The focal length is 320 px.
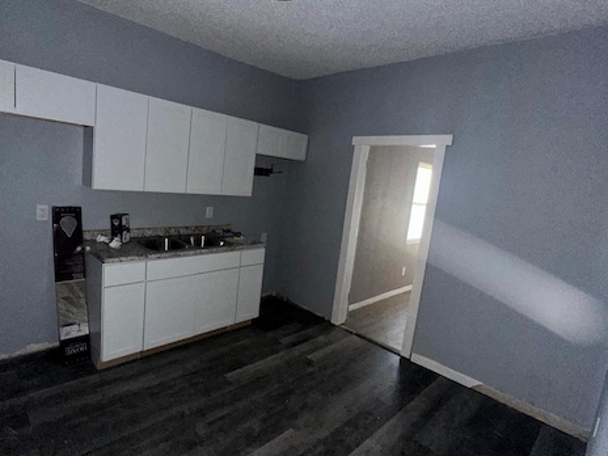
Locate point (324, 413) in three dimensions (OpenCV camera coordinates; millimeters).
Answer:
(127, 1303, 2310)

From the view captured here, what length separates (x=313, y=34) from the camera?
2.64 metres

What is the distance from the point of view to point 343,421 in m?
2.26

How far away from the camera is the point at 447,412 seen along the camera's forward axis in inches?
99.1

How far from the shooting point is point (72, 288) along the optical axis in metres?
2.50

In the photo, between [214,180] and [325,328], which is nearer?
[214,180]

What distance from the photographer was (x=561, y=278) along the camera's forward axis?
8.03 ft

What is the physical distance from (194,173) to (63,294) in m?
1.46

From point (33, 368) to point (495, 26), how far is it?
13.7 feet

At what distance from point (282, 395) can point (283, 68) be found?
10.6 ft

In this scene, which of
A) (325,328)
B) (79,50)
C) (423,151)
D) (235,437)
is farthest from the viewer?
(423,151)

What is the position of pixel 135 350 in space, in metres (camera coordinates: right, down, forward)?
(-1.38, 1.00, 2.53)

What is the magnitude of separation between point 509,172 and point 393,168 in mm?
1829

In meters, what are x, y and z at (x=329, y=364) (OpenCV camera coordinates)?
(0.21, 1.22, 2.93)

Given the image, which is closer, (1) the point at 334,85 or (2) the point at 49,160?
(2) the point at 49,160

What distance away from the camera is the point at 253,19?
7.96ft

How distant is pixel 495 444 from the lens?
2263mm

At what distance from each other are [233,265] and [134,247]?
916 mm

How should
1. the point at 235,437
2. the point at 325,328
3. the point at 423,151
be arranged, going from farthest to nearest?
1. the point at 423,151
2. the point at 325,328
3. the point at 235,437

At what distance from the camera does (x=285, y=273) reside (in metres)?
4.23

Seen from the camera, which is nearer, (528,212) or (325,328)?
(528,212)

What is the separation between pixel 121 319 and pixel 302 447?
5.25 feet

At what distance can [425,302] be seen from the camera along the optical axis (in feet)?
10.1
